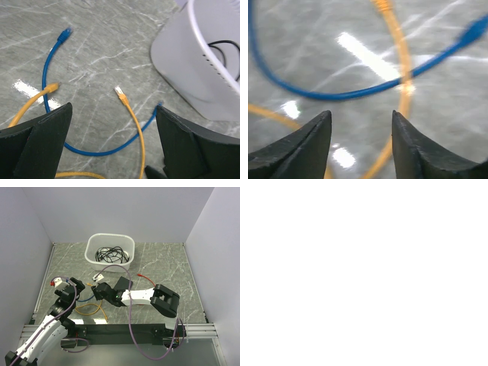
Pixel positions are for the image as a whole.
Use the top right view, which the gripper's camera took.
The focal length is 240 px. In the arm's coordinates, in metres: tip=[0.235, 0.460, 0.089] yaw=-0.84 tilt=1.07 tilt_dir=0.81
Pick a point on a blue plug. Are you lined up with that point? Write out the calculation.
Blue plug: pixel (478, 24)
Going straight down, the gripper lands at: (375, 122)
Offset right in the picture ~ 0.096 m
Offset up in the picture ~ 0.089 m
Picture right, in the arm's axes = (cos(yaw), sin(yaw)) = (cos(-0.84), sin(-0.84)) = (0.667, -0.745)
Picture up, in the arm's axes = (-sin(yaw), cos(yaw)) = (0.745, 0.667)
Move = offset right * picture right + offset up * picture up = 0.096 * (0.667, -0.745) + 0.089 * (0.745, 0.667) = (0.130, -0.012) m
New position = tip + move = (0.235, 0.460) + (0.130, -0.012) = (0.365, 0.448) m
Length of the move = sqrt(0.130**2 + (-0.012)**2) = 0.131 m
Lined up (within 0.02 m)? 0.131 >= 0.02, so no
